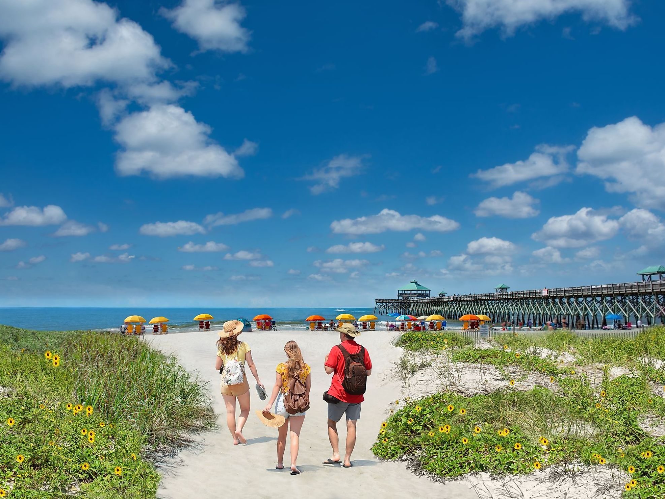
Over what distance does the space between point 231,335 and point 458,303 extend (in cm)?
6448

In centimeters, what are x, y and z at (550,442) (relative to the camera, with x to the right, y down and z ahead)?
(288, 255, 638)

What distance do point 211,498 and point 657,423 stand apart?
6.56 meters

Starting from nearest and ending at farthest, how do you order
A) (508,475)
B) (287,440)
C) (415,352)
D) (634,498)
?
(634,498) < (508,475) < (287,440) < (415,352)

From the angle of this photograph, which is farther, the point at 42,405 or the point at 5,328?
the point at 5,328

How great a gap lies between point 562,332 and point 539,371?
7172 millimetres

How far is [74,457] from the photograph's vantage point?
5.18 m

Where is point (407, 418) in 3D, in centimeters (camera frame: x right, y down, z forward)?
(115, 260, 747)

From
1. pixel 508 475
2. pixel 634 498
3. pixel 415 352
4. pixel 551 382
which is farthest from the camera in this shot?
pixel 415 352

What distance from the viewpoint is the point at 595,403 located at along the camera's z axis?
7930 millimetres

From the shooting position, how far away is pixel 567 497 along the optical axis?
5.36 metres

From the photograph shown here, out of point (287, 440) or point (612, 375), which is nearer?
point (287, 440)

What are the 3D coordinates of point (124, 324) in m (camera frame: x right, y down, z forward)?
(-14.50, 5.28, 34.44)

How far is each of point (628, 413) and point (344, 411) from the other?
452 cm

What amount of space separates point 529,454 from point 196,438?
4751mm

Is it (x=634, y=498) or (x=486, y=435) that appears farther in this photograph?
(x=486, y=435)

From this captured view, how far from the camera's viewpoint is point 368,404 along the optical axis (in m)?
10.8

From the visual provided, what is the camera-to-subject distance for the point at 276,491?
5.62 metres

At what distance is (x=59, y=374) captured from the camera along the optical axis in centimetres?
752

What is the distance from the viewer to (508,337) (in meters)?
16.7

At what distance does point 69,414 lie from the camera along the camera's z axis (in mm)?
5981

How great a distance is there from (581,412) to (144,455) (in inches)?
256

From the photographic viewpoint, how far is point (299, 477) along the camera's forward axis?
605 cm
